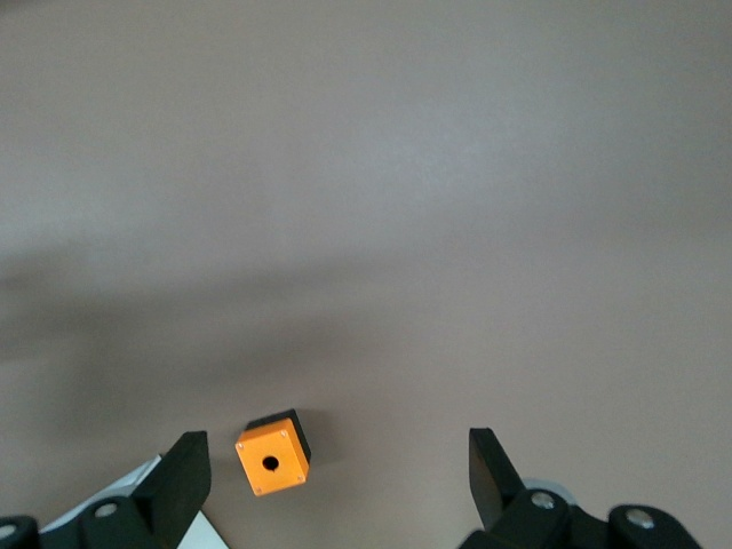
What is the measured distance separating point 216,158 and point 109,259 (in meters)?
0.20

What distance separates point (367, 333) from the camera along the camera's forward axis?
61.2 cm

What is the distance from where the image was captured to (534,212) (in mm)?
582

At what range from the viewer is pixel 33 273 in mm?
605

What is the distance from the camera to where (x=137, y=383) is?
2.065 feet

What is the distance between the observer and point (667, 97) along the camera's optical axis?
1.822 ft

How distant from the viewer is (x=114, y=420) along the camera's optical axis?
639 mm

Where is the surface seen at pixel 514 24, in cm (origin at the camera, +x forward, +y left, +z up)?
(54.5, -18.0, 31.3)

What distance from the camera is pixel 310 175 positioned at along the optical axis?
1.901 feet

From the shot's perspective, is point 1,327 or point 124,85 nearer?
point 124,85

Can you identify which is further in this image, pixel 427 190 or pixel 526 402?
pixel 526 402

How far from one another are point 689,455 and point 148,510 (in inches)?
29.95

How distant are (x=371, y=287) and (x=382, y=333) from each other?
6.6 cm

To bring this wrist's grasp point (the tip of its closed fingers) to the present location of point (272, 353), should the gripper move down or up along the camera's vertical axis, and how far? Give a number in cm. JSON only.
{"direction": "down", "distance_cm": 4.9}

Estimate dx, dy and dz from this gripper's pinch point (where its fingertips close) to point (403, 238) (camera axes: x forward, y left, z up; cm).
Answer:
(42.7, -5.6, 11.0)

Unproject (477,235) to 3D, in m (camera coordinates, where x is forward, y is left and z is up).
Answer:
(0.588, -0.144, 0.055)

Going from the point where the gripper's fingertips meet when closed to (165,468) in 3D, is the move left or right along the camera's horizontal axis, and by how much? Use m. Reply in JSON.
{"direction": "left", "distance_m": 0.047}

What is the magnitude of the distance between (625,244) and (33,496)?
3.044 feet

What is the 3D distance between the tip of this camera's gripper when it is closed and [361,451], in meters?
0.52

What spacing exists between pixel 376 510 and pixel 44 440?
50.2 cm

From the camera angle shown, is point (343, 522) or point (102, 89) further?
point (343, 522)

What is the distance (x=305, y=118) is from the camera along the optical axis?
0.57 meters

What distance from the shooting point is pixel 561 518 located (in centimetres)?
9.8

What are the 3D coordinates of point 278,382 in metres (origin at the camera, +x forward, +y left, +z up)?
(0.626, 0.128, -0.150)

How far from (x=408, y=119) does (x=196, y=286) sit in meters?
0.36
